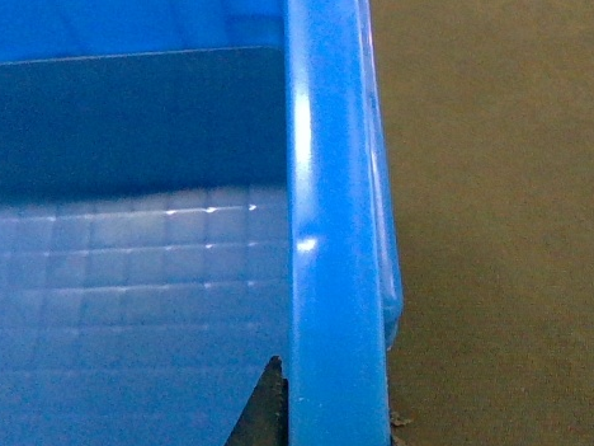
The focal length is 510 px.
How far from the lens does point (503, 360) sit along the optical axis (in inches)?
12.83

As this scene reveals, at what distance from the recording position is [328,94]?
0.098 m

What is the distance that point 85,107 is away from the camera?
0.932 ft

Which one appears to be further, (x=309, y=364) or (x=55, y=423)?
(x=55, y=423)

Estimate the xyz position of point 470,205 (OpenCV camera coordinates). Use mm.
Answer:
(141, -14, 421)

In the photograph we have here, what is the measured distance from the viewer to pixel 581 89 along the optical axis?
1.587 feet

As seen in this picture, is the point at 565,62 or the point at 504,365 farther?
the point at 565,62

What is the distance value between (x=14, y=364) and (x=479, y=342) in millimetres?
277

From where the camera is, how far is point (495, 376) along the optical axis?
329 millimetres

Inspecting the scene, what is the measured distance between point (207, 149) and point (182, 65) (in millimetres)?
47

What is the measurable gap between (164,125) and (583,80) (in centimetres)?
40.5

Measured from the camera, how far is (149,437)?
221mm

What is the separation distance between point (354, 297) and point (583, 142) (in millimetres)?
446

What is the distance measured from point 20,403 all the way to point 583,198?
0.418 m

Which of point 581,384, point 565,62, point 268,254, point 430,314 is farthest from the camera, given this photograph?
point 565,62

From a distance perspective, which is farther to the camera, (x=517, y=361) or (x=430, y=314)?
(x=430, y=314)

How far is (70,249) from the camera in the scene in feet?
0.865

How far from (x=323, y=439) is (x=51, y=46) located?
27.7 centimetres

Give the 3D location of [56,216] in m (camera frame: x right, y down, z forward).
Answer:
(-0.131, -0.003, 0.272)

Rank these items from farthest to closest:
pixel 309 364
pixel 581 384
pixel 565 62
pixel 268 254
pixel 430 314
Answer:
pixel 565 62, pixel 430 314, pixel 581 384, pixel 268 254, pixel 309 364

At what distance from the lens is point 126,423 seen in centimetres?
22.4

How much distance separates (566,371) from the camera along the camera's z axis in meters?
0.315

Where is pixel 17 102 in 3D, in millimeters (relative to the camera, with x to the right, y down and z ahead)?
(-159, -68, 285)
